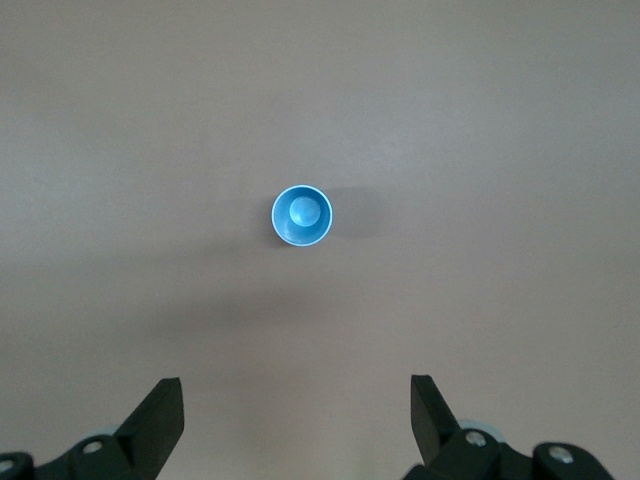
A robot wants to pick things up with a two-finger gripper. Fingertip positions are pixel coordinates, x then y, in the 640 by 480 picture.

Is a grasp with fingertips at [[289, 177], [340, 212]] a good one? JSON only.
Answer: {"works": false, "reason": "slips"}

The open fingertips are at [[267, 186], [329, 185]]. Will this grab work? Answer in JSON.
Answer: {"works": false, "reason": "slips"}

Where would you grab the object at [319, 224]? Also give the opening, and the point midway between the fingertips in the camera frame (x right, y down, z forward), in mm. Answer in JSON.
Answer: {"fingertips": [[272, 203], [333, 207]], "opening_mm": 90, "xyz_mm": [-29, -53, 566]}

